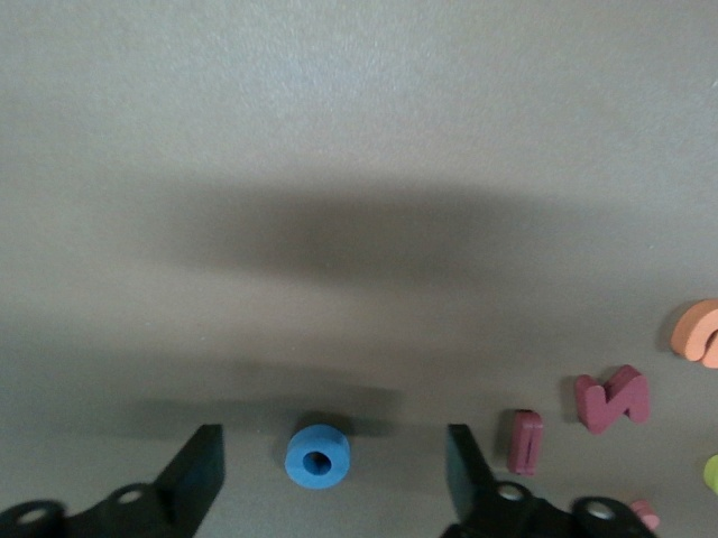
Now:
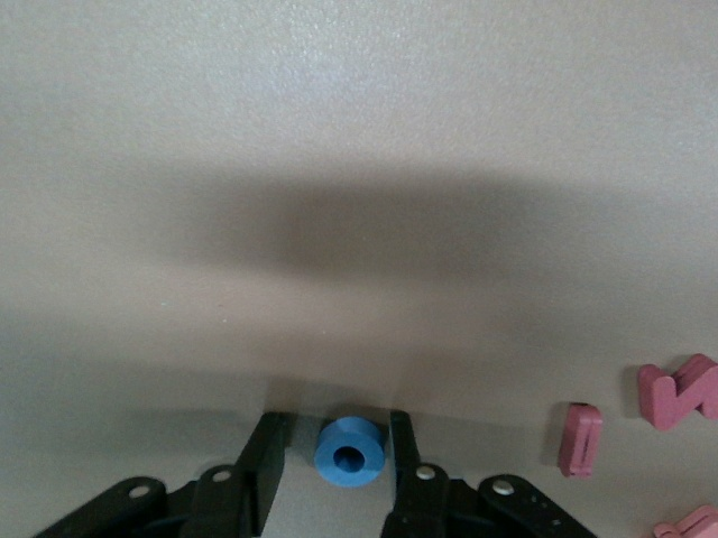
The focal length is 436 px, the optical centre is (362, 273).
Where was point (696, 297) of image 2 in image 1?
[621, 315]
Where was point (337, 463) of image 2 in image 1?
[305, 466]
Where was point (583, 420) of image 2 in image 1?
[526, 426]
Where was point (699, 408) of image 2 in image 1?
[626, 413]
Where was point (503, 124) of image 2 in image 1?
[450, 166]
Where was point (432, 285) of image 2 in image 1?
[391, 305]
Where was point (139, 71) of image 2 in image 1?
[129, 116]
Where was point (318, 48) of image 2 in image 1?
[288, 99]
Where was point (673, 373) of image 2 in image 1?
[605, 383]
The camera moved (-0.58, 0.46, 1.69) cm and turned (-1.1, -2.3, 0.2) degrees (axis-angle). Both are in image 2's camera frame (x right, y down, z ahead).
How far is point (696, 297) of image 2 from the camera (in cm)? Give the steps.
Same point in image 1: (621, 315)
Lens distortion: small
With the camera's turn undone = (621, 315) rotated by (1.1, 2.3, -0.2) degrees = (645, 307)
Shift in x = 645 - 696 = -51 px
Pixels from centre = 645 - 362 = 283 px
Depth = (focal length × move right - pixels from centre × move ahead) / shift = (436 × (-0.58) - 283 × 1.69) / (-51) = (-252.88 - 478.27) / (-51) = -731.15 / (-51) = 14.3 cm
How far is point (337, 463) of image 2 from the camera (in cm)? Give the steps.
Same point in image 1: (305, 466)
Lens distortion: small
With the camera's turn undone = (305, 466) rotated by (1.1, 2.3, -0.2) degrees = (324, 455)
Shift in x = 324 - 337 = -13 px
Pixels from centre = 324 - 362 = -38 px
Depth = (focal length × move right - pixels from centre × move ahead) / shift = (436 × (-0.58) - (-38) × 1.69) / (-13) = (-252.88 - (-64.22)) / (-13) = -188.66 / (-13) = 14.5 cm
